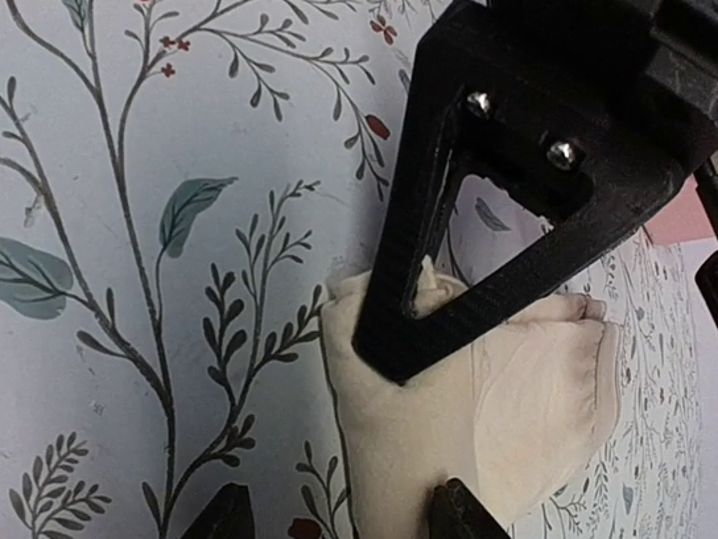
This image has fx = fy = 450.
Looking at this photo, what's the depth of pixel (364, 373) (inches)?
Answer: 4.1 in
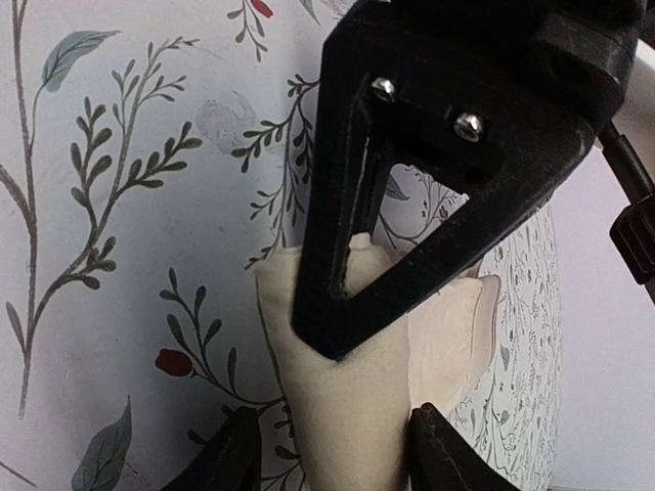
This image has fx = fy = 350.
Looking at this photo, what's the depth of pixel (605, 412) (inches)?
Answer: 17.8 in
